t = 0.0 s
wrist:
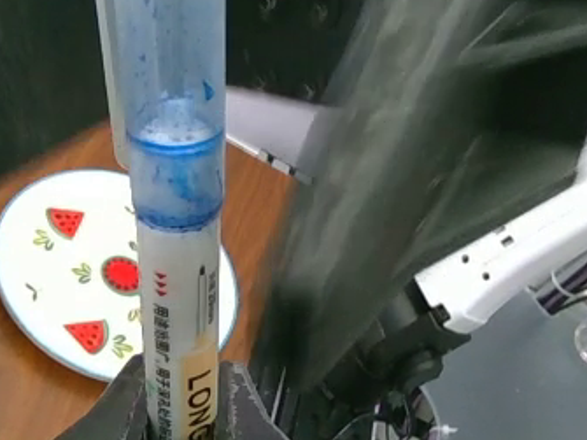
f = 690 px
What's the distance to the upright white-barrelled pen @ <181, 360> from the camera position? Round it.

About 4 inches

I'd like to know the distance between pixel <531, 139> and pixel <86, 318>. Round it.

About 17 inches

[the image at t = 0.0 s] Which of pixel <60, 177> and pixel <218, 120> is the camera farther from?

Pixel <60, 177>

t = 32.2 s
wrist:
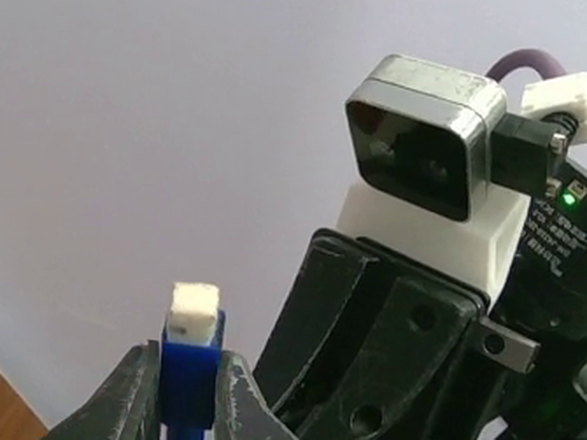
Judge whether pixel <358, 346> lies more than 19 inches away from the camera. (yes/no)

No

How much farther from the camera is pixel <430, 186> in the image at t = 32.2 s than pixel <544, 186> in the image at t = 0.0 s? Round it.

3 inches

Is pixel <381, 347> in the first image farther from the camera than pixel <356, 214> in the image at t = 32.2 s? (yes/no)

Yes

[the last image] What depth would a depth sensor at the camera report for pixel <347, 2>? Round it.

About 28 inches

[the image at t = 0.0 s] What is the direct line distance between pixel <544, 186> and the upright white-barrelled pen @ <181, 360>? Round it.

About 3 inches

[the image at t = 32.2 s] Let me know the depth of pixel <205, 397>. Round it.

About 5 inches

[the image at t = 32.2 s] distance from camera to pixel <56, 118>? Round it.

About 29 inches

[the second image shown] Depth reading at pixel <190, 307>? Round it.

About 5 inches

